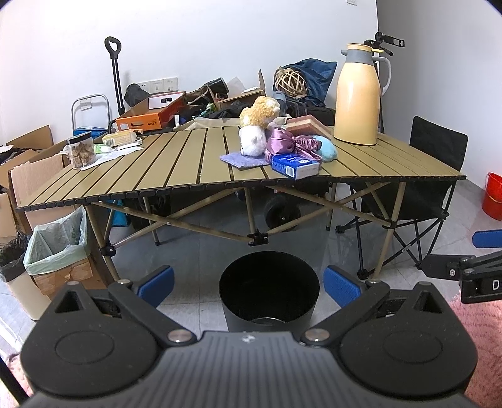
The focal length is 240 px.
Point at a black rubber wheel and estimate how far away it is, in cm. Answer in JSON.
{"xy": [279, 210], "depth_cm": 106.0}
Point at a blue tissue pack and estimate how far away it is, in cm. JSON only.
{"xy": [293, 166], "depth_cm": 38.3}
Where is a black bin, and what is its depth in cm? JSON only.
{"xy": [269, 291], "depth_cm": 62.7}
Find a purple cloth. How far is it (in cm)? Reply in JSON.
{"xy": [281, 142], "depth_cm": 42.9}
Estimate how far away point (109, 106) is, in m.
1.183
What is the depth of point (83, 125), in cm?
120.0
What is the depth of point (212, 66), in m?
1.204
